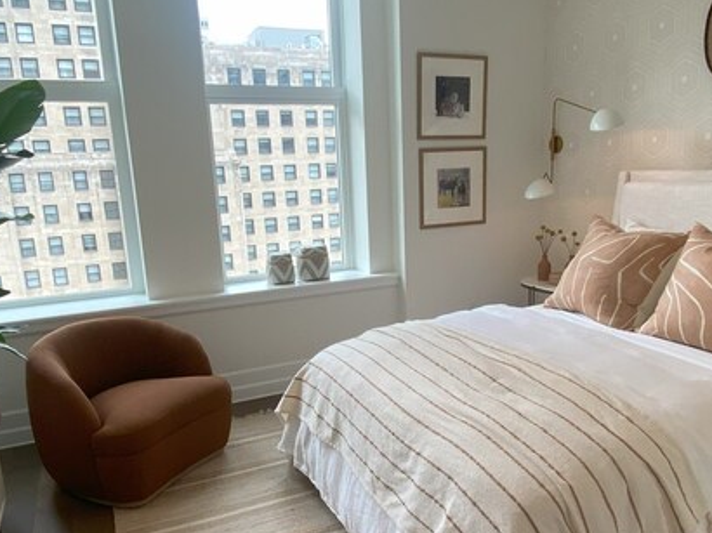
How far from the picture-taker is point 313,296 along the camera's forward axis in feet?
11.7

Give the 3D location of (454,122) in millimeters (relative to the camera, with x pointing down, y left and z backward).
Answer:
(-933, -640, -3733)

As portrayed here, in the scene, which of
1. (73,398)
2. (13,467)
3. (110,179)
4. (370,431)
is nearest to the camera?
(370,431)

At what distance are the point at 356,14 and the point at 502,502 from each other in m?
3.07

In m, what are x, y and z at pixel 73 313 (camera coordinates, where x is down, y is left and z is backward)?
(0.25, 1.50, -3.02)

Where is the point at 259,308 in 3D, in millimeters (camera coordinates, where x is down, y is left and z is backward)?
(260, 588, -3446)

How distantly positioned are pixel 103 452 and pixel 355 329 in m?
1.83

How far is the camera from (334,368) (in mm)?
2224

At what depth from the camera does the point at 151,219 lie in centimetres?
319

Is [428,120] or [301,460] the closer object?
[301,460]

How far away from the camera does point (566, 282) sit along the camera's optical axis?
272cm

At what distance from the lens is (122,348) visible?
2.73 meters

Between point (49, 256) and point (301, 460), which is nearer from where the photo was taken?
point (301, 460)

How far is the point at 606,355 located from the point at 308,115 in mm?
2449

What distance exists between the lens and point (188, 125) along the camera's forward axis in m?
3.21

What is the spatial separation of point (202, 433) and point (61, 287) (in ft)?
4.52

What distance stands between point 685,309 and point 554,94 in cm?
222

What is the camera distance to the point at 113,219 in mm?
3317

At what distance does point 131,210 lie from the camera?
3.32m

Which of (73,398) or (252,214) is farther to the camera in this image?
(252,214)

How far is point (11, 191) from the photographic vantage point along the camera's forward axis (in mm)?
3113

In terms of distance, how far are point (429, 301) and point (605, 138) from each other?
150cm

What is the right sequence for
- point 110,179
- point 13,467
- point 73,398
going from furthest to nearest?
point 110,179 > point 13,467 > point 73,398
